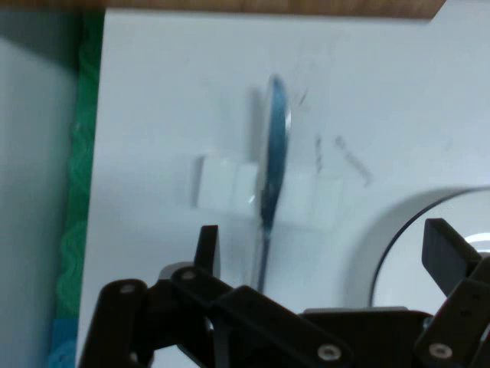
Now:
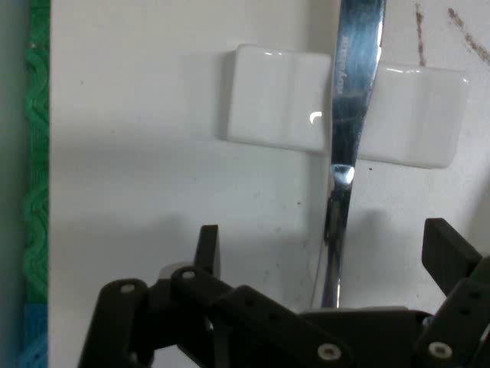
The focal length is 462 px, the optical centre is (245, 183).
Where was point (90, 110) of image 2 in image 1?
[117, 186]
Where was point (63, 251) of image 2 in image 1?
[93, 273]
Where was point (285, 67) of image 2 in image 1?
[233, 170]
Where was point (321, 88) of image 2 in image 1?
[253, 182]
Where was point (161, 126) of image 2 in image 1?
[159, 198]
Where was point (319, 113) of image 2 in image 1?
[253, 197]
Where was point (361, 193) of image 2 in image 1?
[280, 246]
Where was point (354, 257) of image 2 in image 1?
[275, 287]
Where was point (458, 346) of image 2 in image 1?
on the gripper
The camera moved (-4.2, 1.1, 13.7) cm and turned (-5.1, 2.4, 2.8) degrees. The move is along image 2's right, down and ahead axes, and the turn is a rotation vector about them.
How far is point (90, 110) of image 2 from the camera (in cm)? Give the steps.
Match in image 1: (117, 186)
Lens distortion: small
Corrected for the turn = (117, 186) rotated by (5.1, -2.4, -2.8) degrees = (95, 151)
Parallax in y = 151 - 110 = 41 px
Pixels from centre = 151 - 183 = -32 px
Depth = (focal length × move down - pixels from centre × move ahead) / parallax = (462 × 1.1 - (-32) × 13.7) / 41 = (508.2 - (-438.4)) / 41 = 946.6 / 41 = 23.1 cm
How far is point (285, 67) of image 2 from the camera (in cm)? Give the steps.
Match in image 1: (233, 170)
Lens distortion: small
Corrected for the turn = (233, 170) rotated by (5.1, -2.4, -2.8) degrees = (212, 130)
Parallax in x = 212 - 285 = -73 px
Pixels from centre = 212 - 245 = -33 px
Depth = (focal length × move right - pixels from centre × move ahead) / parallax = (462 × (-4.2) - (-33) × 13.7) / (-73) = (-1940.4 - (-452.1)) / (-73) = -1488.3 / (-73) = 20.4 cm
